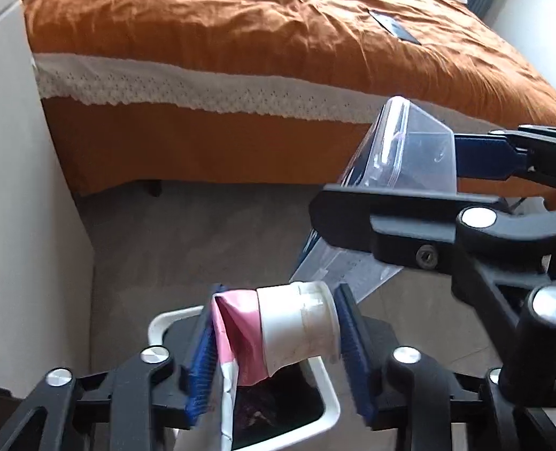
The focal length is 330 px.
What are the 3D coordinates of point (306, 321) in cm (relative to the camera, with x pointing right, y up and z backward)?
(0.9, -2.9, -9.6)

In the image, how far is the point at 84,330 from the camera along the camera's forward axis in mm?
500

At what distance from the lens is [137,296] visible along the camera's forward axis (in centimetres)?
67.4

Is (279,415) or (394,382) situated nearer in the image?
(394,382)

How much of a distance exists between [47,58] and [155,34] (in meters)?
0.182

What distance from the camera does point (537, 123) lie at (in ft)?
2.179

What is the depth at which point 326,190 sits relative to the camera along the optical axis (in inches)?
3.39

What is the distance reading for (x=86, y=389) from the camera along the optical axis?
0.216 ft

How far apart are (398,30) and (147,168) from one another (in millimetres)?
633

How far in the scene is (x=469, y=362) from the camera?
30.41 inches

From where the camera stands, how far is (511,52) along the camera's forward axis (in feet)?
3.357

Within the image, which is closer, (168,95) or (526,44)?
(168,95)

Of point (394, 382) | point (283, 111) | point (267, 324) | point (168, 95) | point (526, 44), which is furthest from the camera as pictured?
point (526, 44)

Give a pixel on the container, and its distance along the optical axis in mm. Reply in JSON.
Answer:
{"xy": [410, 157], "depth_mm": 94}

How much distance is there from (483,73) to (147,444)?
0.872m

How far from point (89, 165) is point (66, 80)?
0.210 meters

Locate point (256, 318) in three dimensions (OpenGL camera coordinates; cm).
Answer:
(-0.6, -2.7, -9.3)

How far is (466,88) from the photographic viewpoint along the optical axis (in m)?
0.586
